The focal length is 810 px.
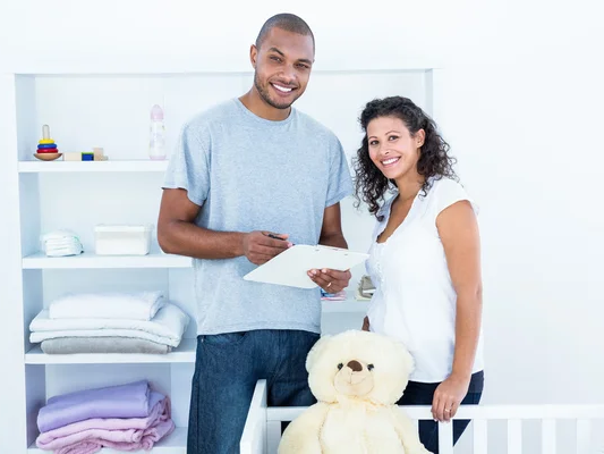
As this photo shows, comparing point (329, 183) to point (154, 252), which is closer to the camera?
point (329, 183)

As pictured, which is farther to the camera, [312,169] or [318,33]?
[318,33]

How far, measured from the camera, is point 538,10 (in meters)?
2.64

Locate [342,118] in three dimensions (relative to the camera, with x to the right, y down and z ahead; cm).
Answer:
(13, -35, 264)

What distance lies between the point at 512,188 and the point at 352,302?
0.68 meters

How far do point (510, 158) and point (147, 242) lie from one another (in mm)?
1200

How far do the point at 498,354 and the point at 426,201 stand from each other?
1194 mm

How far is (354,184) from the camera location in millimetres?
2110

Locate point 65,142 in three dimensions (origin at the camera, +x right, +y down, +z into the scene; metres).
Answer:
(-0.77, -0.27, 2.65)

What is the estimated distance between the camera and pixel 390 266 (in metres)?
1.68

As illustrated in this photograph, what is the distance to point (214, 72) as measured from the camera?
2396 mm

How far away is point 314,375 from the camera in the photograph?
158 centimetres

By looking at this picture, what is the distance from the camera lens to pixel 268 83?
1.78 meters

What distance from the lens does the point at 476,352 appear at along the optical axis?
168 centimetres

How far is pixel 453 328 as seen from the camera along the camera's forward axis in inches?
66.1

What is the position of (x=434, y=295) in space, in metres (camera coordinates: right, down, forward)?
(0.27, 0.14, 1.66)

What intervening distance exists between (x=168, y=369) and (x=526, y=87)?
1499 millimetres

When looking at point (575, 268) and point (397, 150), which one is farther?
point (575, 268)

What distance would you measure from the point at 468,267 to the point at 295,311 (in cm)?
40

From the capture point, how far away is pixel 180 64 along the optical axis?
2417 mm

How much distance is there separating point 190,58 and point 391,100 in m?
1.04
